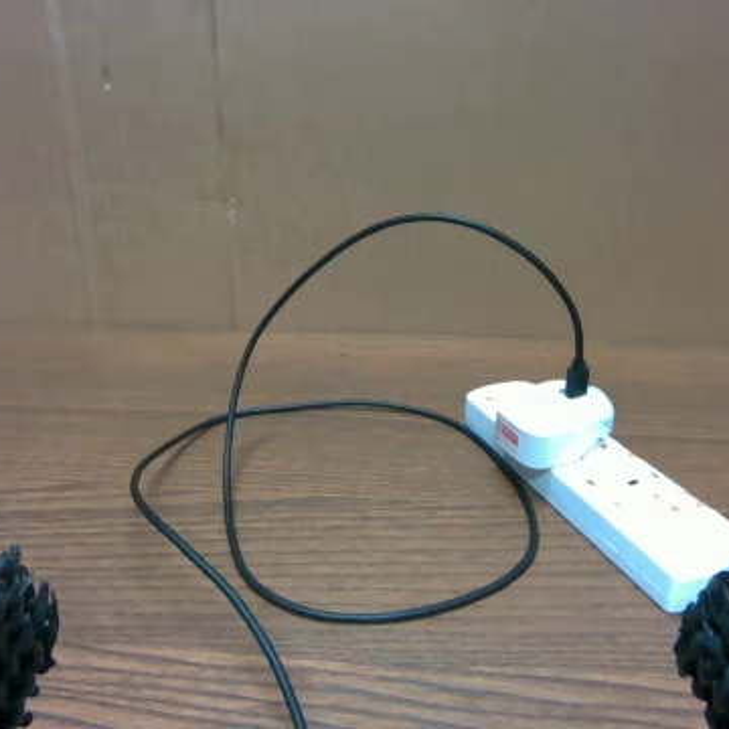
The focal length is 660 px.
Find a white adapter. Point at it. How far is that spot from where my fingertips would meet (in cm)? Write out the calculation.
Where the fingertips would meet: pixel (381, 603), depth: about 9.5 cm
White adapter: pixel (657, 529), depth: about 34.7 cm
Forward = object depth - fingertip depth = 34.7 - 9.5 = 25.2 cm
Right of the fingertips: about 14.6 cm
Down from the fingertips: about 5.4 cm
Distance = sqrt(forward^2 + right^2 + down^2) = sqrt(25.2^2 + 14.6^2 + 5.4^2) = 29.6 cm
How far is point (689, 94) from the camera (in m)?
0.53
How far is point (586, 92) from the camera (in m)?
0.53
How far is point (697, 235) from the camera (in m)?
0.58
